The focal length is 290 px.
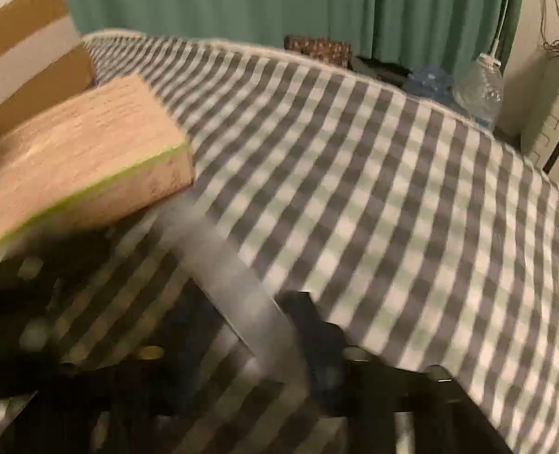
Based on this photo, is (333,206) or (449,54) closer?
(333,206)

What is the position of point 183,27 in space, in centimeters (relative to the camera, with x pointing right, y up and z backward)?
(-25.7, 56.4, -62.2)

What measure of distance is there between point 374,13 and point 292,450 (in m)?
1.778

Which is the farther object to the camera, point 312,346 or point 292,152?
point 292,152

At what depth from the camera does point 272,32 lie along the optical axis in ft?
2.894

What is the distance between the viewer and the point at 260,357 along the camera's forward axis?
102mm

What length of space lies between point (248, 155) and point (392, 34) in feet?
5.516

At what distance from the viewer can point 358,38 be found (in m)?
1.349

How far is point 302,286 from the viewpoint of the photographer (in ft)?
0.399

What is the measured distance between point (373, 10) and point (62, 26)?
164.4cm

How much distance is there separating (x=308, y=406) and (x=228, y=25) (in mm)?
950

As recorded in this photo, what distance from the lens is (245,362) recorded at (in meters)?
0.103

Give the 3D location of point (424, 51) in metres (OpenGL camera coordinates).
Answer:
(0.865, 0.998, -1.264)

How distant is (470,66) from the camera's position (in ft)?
3.662

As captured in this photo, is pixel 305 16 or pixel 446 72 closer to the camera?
pixel 305 16

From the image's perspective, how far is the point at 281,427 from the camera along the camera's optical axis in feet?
0.309

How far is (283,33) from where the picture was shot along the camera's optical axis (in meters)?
0.938
